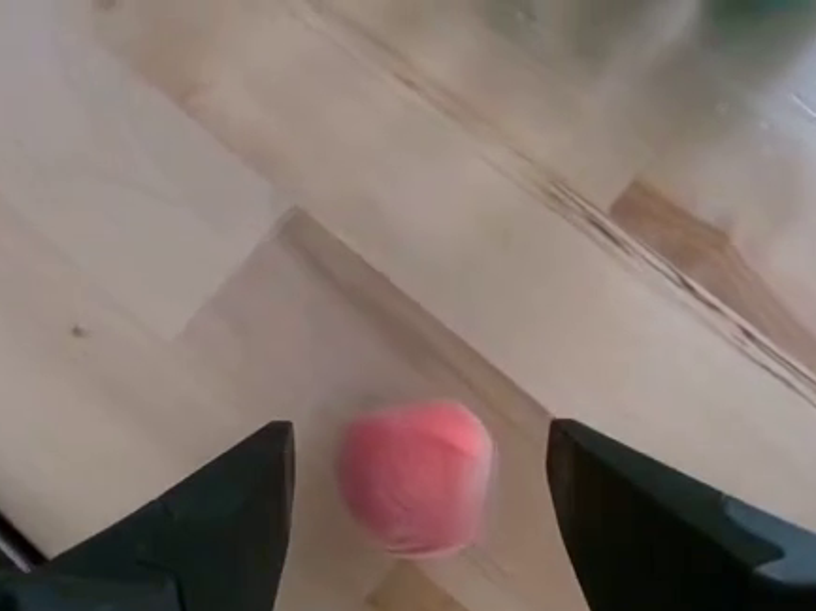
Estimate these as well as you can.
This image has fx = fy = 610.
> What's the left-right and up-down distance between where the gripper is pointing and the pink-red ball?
0.1 inches to the left, 0.1 inches down
